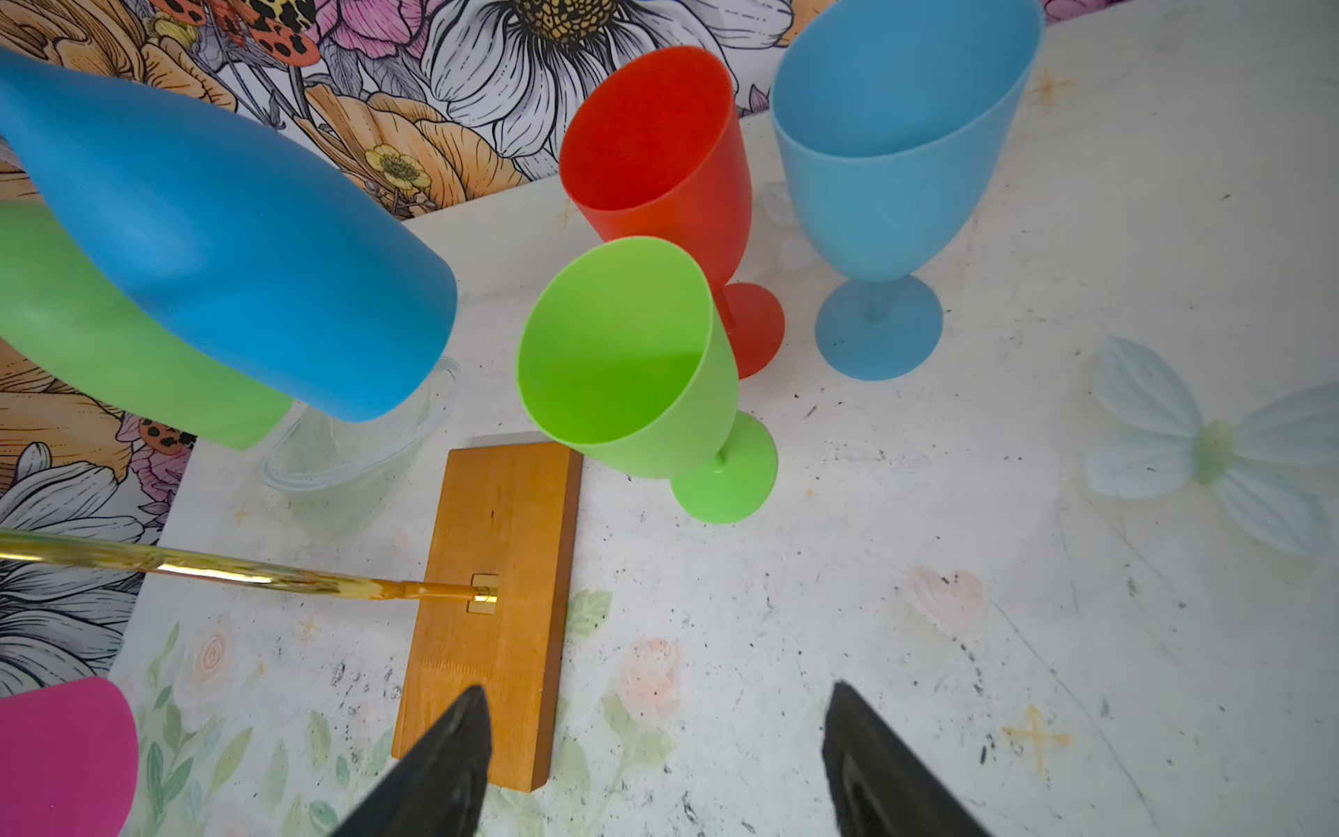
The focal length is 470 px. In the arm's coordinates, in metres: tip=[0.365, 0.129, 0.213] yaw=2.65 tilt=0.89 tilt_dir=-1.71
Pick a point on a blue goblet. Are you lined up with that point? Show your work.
Blue goblet: pixel (899, 77)
Where the gripper would land if lowered vertically: (789, 654)
Offset right in the image ~ 0.087 m
Offset up in the image ~ 0.221 m
Image right, in the arm's axes = (cos(yaw), sin(yaw)) = (cos(2.65), sin(2.65)) = (-0.882, 0.472)
Image up, in the arm's axes = (-sin(yaw), cos(yaw)) = (-0.472, -0.882)
Move = offset right * image right + offset up * image up = 0.087 * (-0.882, 0.472) + 0.221 * (-0.472, -0.882) = (-0.181, -0.154) m
Goal = tip + move = (0.365, 0.129) + (-0.181, -0.154) = (0.184, -0.025) m
Length of the move = sqrt((-0.181)**2 + (-0.154)**2) = 0.238 m
Lined up (within 0.02 m)? 0.238 >= 0.02, so no
